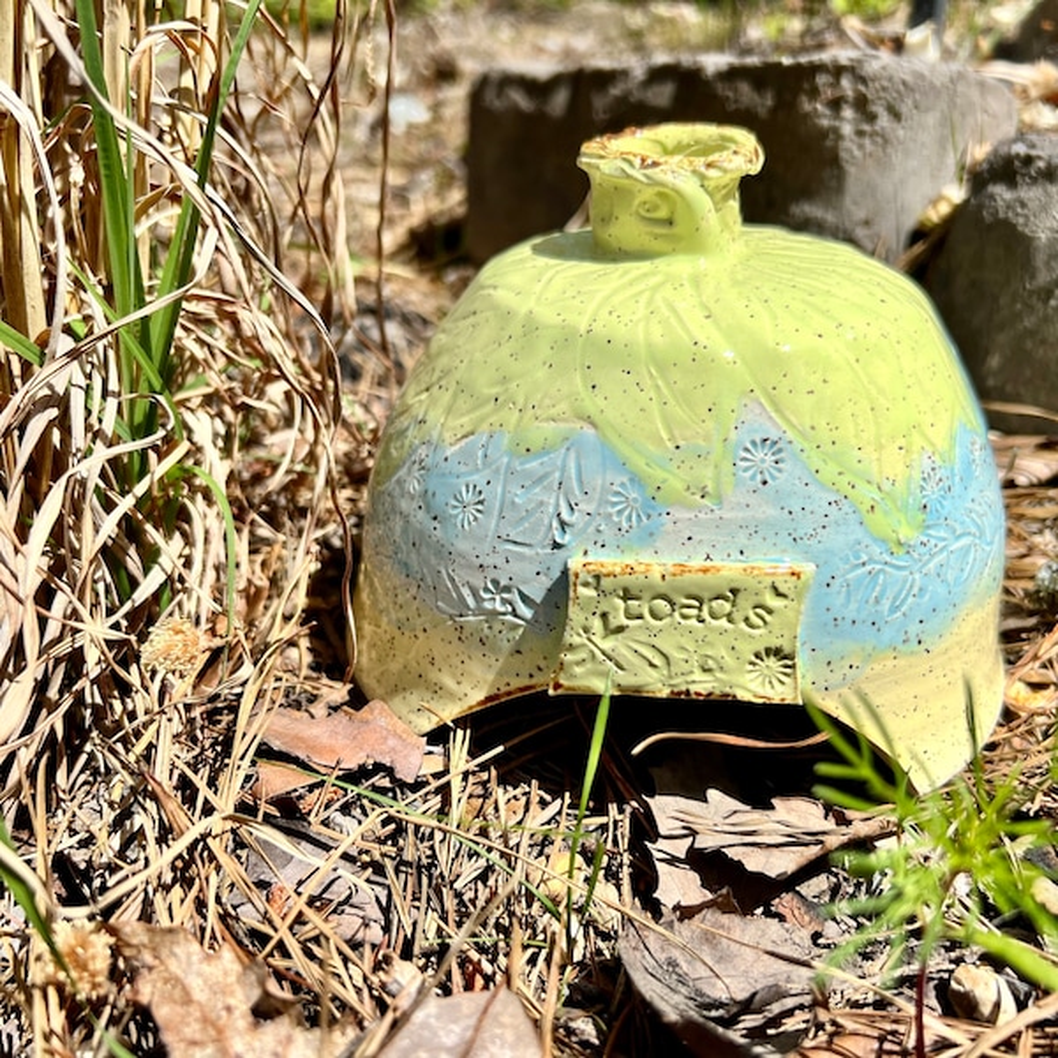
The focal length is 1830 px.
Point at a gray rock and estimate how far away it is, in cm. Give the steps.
Position in the image: (796, 111)
Edges: (468, 149), (1013, 127)
Span in pixels = sqrt((1013 - 468)^2 + (149 - 127)^2) = 545 px
Real span ≈ 19.8 cm
Distance from the camera = focal length * real span / span in pixels = 1830 * 19.8 / 545 = 66.5 cm
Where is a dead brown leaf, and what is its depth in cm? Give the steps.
Position in the image: (760, 829)
Edges: (655, 817), (891, 831)
Span in pixels = sqrt((891 - 655)^2 + (831 - 817)^2) = 236 px
Real span ≈ 5.6 cm
Distance from the camera = focal length * real span / span in pixels = 1830 * 5.6 / 236 = 43.4 cm
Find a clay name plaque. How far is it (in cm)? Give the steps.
Position in the image: (685, 630)
Edges: (565, 630), (797, 626)
Span in pixels = sqrt((797 - 565)^2 + (630 - 626)^2) = 232 px
Real span ≈ 5.3 cm
Distance from the camera = focal length * real span / span in pixels = 1830 * 5.3 / 232 = 41.8 cm
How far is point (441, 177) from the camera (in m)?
0.884
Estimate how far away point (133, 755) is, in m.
0.435
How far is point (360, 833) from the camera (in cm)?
42.8
